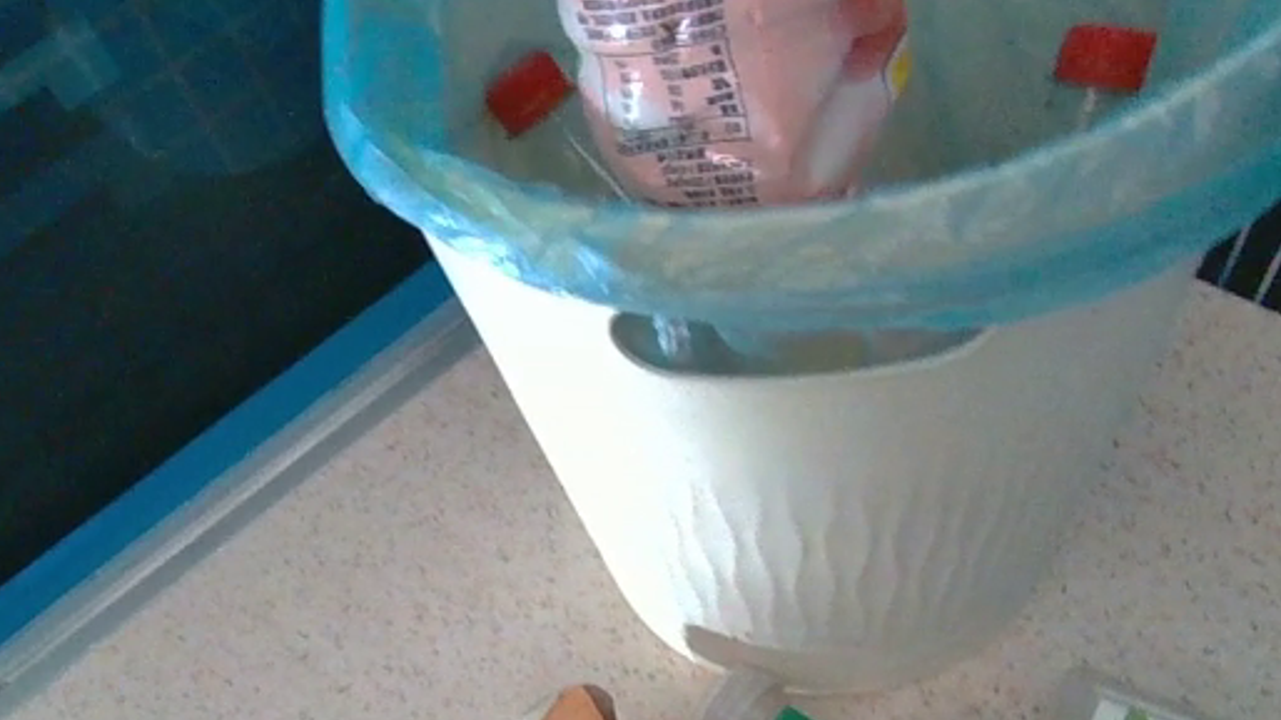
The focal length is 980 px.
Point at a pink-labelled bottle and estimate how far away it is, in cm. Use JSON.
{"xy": [723, 18], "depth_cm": 18.1}
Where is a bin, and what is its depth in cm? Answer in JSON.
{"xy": [873, 516], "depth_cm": 29.3}
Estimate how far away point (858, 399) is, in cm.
23.8
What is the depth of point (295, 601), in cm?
53.8
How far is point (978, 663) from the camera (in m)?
0.427
